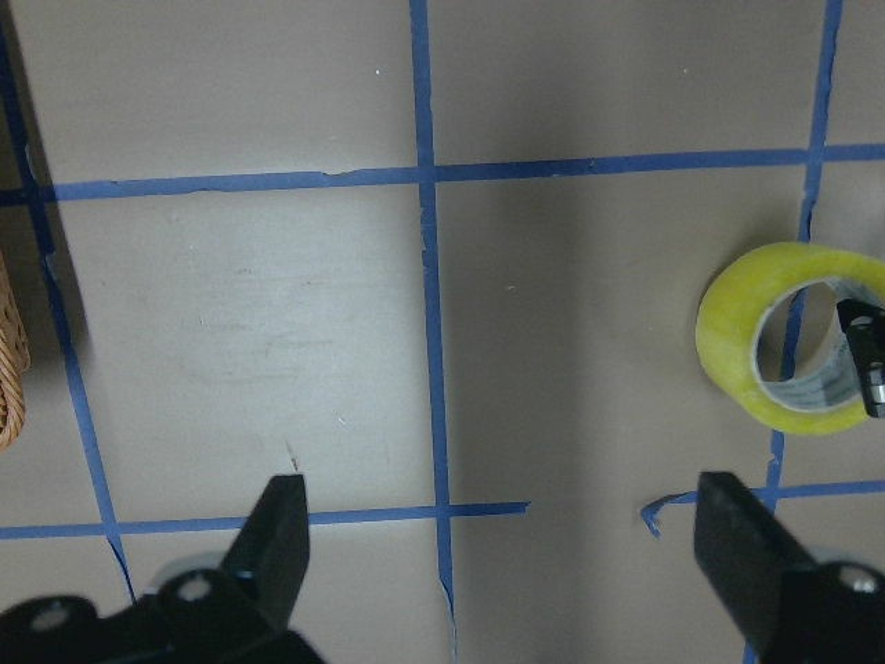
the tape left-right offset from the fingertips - right by 21.0 centimetres
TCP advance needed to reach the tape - 23.9 centimetres
